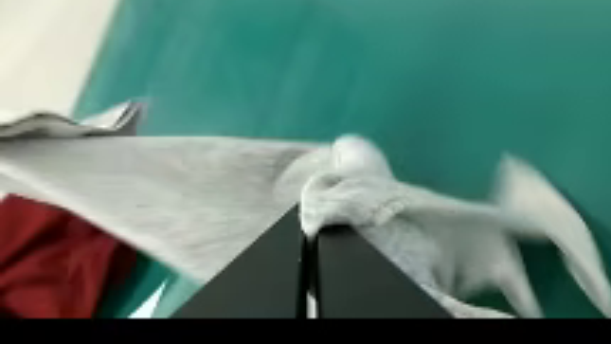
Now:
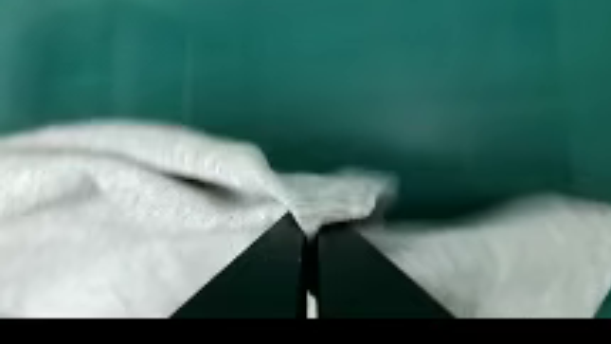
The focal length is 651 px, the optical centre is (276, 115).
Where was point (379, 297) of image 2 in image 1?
on the gripper
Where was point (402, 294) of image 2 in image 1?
on the gripper
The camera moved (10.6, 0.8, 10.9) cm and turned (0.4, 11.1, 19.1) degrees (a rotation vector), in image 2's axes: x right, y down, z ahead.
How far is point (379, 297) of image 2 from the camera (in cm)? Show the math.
In image 1: it moves with the camera, so can't triangulate
Depth by eye ≈ 13.3 cm
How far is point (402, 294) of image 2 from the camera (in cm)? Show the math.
In image 1: it moves with the camera, so can't triangulate
Depth by eye ≈ 13.4 cm
